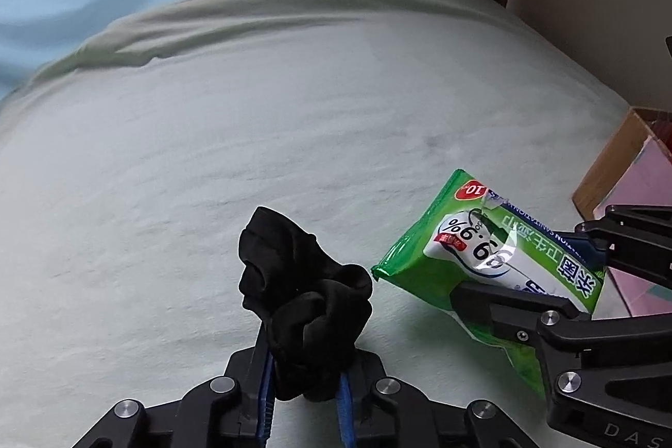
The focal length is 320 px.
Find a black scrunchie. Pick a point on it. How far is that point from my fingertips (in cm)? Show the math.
Where the fingertips would meet: pixel (302, 334), depth ≈ 13.1 cm
Black scrunchie: pixel (312, 305), depth ≈ 9.5 cm
Ahead = object depth - fingertip depth = 9.5 - 13.1 = -3.6 cm
Right of the fingertips ≈ 0.3 cm
Down from the fingertips ≈ -1.9 cm
Distance = sqrt(ahead^2 + right^2 + down^2) = sqrt((-3.6)^2 + 0.3^2 + (-1.9)^2) = 4.1 cm
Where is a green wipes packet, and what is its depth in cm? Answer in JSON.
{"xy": [472, 234], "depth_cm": 11.3}
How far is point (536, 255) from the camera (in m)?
0.101
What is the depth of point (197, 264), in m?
0.163
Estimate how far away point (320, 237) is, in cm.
17.2
